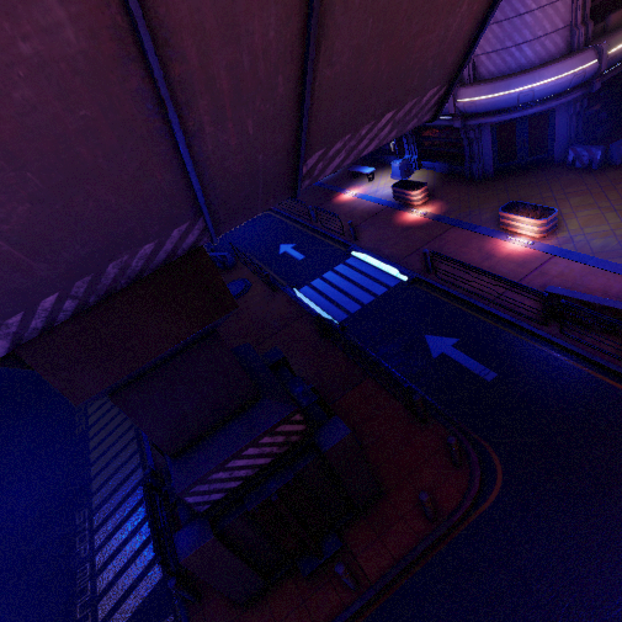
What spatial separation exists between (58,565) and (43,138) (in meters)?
13.4

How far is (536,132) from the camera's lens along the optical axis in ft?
61.9

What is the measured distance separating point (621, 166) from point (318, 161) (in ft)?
60.1

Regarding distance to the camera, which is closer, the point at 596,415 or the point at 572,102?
the point at 596,415

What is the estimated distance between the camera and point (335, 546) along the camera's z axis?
8.89 meters

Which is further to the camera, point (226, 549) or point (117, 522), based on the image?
point (117, 522)

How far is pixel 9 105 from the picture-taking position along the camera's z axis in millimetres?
2701

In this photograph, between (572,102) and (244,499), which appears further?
(572,102)

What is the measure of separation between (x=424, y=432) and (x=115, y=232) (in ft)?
29.6

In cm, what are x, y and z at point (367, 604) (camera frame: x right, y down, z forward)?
(120, 617, 801)

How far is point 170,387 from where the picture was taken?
683 centimetres

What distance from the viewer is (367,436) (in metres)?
11.0

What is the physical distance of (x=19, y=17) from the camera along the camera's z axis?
2.34 meters

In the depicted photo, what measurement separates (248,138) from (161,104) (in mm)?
1161

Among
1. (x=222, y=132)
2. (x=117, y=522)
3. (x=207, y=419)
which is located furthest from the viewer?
(x=117, y=522)

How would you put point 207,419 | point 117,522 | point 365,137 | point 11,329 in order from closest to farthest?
1. point 11,329
2. point 365,137
3. point 207,419
4. point 117,522

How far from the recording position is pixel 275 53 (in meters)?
3.60

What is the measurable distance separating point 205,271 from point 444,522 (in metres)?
7.50

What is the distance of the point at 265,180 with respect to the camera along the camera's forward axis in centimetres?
529

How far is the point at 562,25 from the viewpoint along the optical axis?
16007 mm

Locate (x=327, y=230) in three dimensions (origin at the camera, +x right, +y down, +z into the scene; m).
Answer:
(0.97, -4.49, 22.51)

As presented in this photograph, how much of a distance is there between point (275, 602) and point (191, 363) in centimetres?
595

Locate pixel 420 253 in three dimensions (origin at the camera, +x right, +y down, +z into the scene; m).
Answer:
(4.91, -2.54, 17.39)
